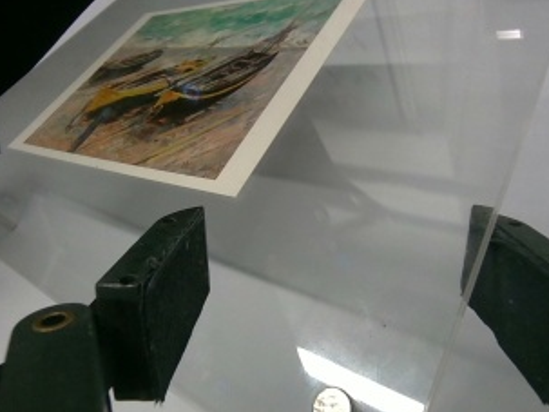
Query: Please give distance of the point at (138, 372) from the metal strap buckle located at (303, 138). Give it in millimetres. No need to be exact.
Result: no metal strap buckle visible
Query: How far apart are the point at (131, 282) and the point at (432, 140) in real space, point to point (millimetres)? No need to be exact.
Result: 148 millimetres
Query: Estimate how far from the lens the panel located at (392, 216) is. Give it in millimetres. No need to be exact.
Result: 163 millimetres
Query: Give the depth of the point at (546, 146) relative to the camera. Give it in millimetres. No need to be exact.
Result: 147 millimetres
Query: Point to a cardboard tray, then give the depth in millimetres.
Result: not in frame
